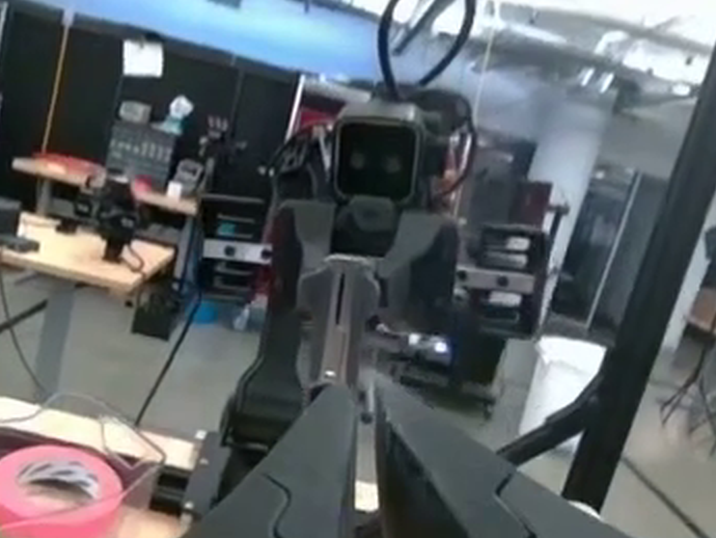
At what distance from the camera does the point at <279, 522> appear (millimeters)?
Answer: 62 mm
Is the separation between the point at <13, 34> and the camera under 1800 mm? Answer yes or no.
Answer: No
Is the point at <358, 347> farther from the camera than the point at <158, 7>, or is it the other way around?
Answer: The point at <158, 7>
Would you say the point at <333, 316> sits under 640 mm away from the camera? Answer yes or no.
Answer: Yes
